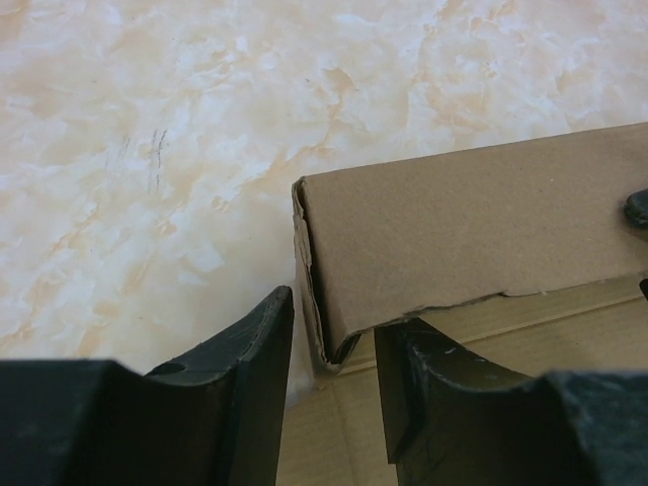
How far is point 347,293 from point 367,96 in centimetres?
17.2

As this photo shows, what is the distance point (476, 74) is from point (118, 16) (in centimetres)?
23.0

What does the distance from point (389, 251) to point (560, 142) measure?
0.07 meters

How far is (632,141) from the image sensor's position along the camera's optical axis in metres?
0.12

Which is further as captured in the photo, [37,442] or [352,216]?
[352,216]

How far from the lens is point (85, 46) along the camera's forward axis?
0.775ft

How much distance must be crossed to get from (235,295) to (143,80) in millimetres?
143

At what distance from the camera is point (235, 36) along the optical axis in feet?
0.81

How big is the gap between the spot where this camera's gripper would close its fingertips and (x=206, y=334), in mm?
70

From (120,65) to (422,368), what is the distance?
0.25m

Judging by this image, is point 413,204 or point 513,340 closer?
point 413,204

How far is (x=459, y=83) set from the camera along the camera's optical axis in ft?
0.82

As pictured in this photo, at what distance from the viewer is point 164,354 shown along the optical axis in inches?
6.97

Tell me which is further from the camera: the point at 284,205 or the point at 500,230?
the point at 284,205

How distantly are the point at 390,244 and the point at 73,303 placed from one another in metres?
0.16

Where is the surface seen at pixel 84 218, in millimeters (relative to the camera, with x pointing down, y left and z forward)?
(-13, 123, 197)

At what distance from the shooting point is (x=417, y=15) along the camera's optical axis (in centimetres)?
26.8

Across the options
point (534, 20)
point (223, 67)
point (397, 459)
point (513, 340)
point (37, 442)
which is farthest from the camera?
point (534, 20)

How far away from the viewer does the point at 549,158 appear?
11.9cm

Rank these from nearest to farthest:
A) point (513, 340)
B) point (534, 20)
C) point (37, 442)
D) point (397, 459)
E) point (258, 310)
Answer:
point (37, 442) → point (397, 459) → point (258, 310) → point (513, 340) → point (534, 20)

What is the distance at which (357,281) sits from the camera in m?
0.10

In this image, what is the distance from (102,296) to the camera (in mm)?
184

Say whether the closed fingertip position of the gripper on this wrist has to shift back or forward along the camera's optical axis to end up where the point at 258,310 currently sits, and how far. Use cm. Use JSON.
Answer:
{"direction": "back", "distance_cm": 3.5}

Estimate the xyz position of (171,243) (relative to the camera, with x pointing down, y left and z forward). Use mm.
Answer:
(0, 78, 196)

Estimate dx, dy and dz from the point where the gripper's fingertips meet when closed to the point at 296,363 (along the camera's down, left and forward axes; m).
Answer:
(0.035, 0.016, 0.030)

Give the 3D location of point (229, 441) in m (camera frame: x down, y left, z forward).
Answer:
(0.032, 0.016, 0.063)

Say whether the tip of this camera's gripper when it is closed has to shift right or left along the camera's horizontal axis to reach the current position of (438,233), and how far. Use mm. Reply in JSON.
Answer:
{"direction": "right", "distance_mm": 29}
